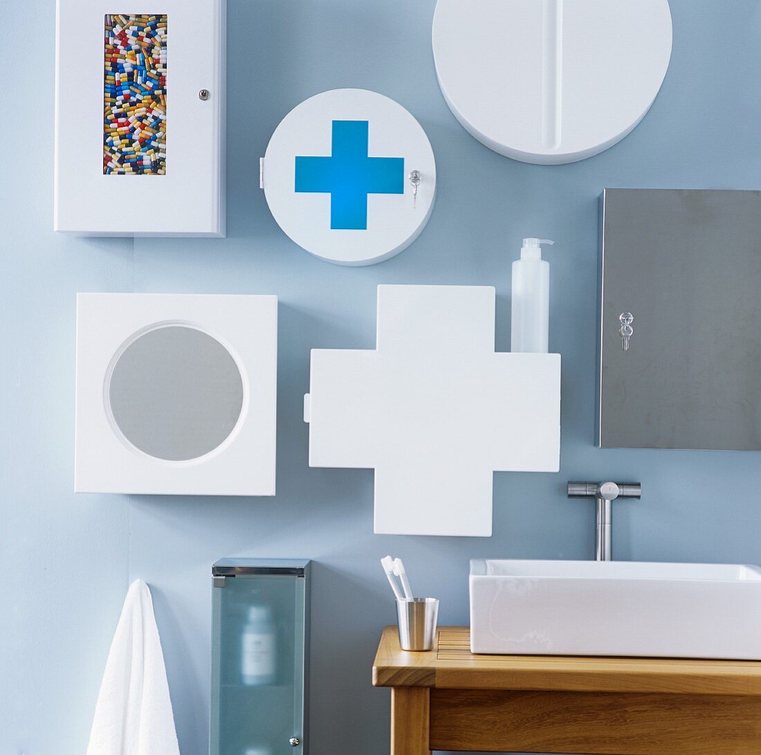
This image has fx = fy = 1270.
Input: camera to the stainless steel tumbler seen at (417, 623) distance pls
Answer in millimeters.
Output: Roughly 2226mm from the viewpoint.
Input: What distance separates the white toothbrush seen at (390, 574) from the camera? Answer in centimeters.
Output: 231.2cm or so.
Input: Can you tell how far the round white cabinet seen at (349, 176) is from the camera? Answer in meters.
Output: Somewhere near 2.412m.
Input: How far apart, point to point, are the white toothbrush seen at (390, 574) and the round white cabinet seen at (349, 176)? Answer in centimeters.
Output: My estimate is 75.2cm.
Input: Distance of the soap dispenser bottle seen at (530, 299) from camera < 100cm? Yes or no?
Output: no
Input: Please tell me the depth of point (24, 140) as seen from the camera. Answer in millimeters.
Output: It's 2508mm away.
